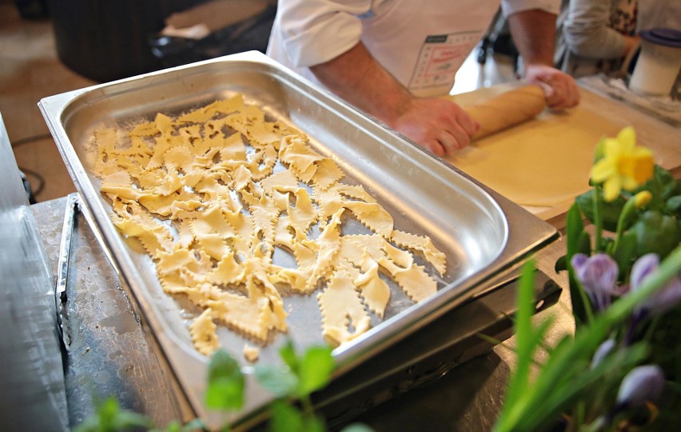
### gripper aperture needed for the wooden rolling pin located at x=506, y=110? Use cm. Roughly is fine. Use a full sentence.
From the image, the width of the wooden rolling pin located at x=506, y=110 is estimated at 5 centimeters.

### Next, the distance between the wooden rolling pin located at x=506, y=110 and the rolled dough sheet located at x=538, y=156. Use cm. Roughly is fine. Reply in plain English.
Straight-line distance, the wooden rolling pin located at x=506, y=110 to the rolled dough sheet located at x=538, y=156: 9 centimeters.

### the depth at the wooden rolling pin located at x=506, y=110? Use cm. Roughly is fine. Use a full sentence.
The distance between the lens and the wooden rolling pin located at x=506, y=110 is 118 centimeters.

